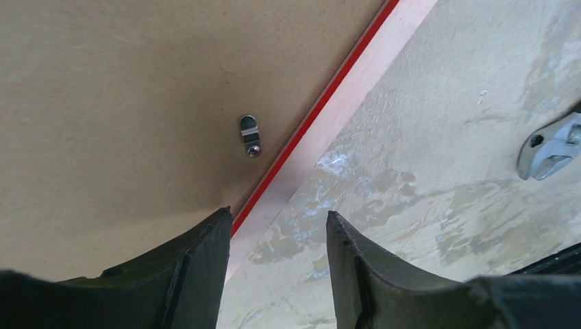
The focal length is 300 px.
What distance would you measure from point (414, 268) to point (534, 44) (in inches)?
7.08

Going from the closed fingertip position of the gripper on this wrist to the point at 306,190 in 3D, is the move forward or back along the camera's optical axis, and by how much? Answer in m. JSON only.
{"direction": "forward", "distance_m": 0.034}

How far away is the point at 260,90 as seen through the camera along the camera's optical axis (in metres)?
0.140

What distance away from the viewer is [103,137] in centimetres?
12.6

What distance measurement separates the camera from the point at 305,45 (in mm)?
136

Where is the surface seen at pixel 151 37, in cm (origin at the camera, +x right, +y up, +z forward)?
(-5.7, 5.1, 11.5)

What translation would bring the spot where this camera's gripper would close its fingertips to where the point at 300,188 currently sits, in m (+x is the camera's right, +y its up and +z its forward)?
(0.011, 0.011, 0.032)

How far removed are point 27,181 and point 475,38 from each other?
0.232 meters

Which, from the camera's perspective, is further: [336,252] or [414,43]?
[414,43]

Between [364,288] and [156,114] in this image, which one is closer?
[364,288]

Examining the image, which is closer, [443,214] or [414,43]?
[414,43]

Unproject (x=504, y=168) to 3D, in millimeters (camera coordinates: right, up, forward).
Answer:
(167, -1, 232)

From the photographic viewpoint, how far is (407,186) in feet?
0.685

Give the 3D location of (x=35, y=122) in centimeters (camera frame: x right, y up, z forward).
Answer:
(-10.4, 1.8, 11.7)

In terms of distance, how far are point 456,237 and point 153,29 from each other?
0.912ft

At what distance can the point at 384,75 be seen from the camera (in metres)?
0.157

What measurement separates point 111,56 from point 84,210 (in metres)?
0.072

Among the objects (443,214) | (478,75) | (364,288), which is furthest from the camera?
(443,214)

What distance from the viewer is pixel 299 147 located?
0.532ft

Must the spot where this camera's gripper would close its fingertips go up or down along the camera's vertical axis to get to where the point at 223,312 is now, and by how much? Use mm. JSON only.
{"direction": "down", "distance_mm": 86}

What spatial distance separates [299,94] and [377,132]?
0.057 metres

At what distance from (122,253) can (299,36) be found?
142 millimetres

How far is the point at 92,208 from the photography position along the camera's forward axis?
137 millimetres

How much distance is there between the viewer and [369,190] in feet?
0.655

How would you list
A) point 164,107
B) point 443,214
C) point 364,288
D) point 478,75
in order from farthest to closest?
point 443,214
point 478,75
point 164,107
point 364,288

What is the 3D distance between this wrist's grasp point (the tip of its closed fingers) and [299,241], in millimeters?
64

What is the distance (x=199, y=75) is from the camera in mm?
127
